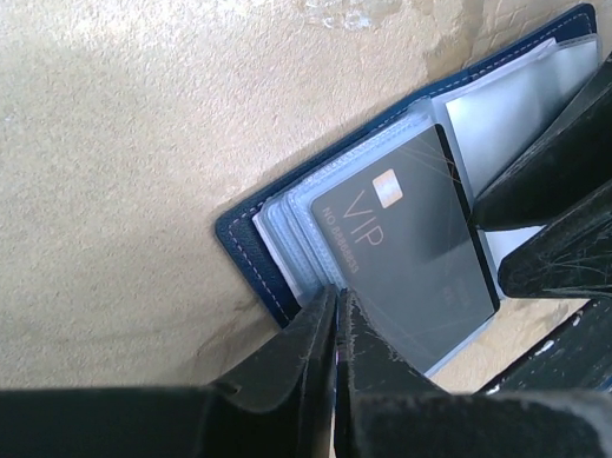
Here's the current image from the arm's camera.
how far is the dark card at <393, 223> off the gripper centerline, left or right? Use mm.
19 to the right

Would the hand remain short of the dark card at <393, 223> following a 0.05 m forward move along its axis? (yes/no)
no

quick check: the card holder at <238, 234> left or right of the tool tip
left

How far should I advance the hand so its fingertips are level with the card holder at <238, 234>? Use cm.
0.8

